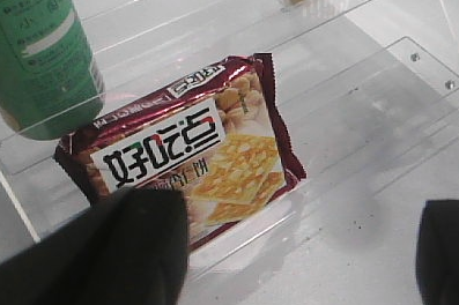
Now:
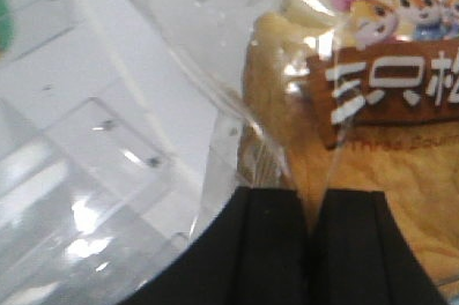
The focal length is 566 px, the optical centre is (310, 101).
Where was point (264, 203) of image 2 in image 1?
on the gripper
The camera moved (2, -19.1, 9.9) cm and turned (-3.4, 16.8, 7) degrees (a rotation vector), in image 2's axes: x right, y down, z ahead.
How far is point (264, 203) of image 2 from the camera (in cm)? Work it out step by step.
In image 1: it moves with the camera, so can't triangulate
Estimated depth: about 11.0 cm
